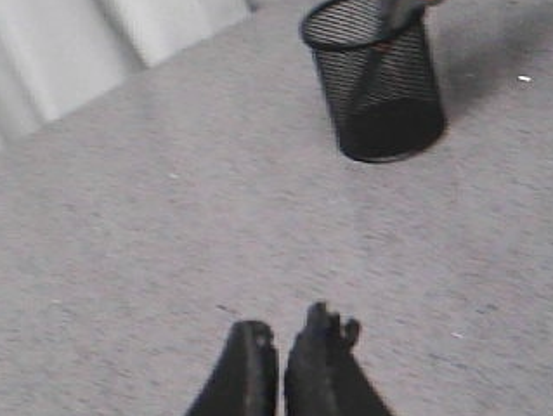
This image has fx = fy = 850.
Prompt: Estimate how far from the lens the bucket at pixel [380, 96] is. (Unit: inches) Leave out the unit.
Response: 22.6

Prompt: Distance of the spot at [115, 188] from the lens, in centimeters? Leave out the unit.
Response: 66.8

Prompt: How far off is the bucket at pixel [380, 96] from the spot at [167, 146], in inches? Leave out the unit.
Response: 8.1

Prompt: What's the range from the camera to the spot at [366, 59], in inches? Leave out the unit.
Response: 21.8

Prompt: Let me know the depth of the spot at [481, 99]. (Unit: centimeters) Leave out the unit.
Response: 63.8

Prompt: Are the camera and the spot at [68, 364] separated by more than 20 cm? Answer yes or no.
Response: yes

